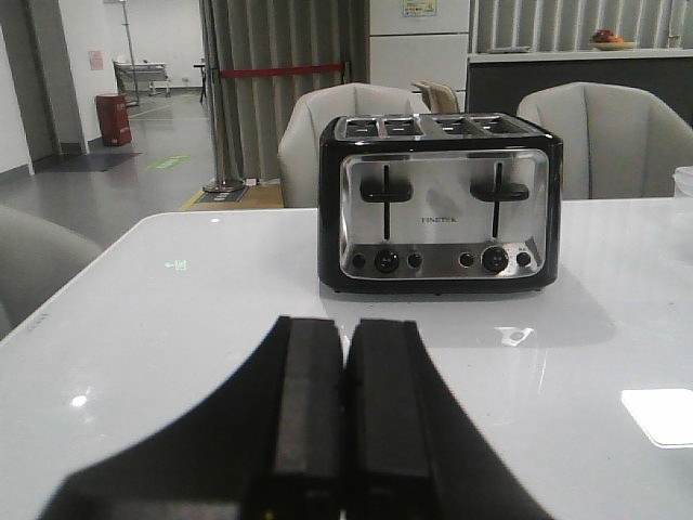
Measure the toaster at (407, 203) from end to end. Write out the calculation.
Physical span ≈ 25.1 cm
Endpoints: (318, 203), (559, 203)
Span in pixels = 559 − 318 = 241 px
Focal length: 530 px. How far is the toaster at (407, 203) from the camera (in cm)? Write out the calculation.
Depth = focal length × physical span ÷ span in pixels = 530 × 25.1 ÷ 241 = 55.2 cm
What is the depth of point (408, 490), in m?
0.07
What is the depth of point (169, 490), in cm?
6.0
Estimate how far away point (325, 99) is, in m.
1.57
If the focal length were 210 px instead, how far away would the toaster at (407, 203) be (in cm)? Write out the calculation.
Depth = focal length × physical span ÷ span in pixels = 210 × 25.1 ÷ 241 = 21.9 cm
